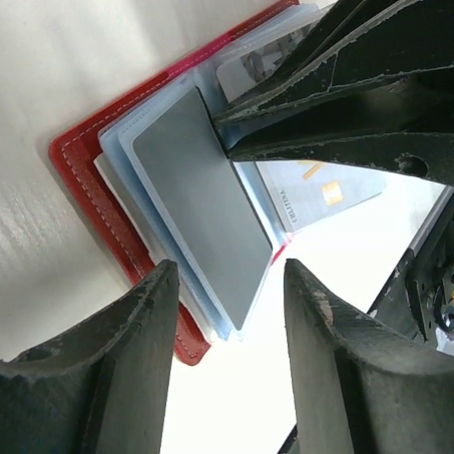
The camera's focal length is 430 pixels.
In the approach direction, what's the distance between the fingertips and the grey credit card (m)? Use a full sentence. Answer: The fingertips would draw even with the grey credit card after a forward move of 0.022 m.
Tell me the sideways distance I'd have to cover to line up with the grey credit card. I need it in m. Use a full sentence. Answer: The off-center distance of the grey credit card from the gripper centerline is 0.007 m left.
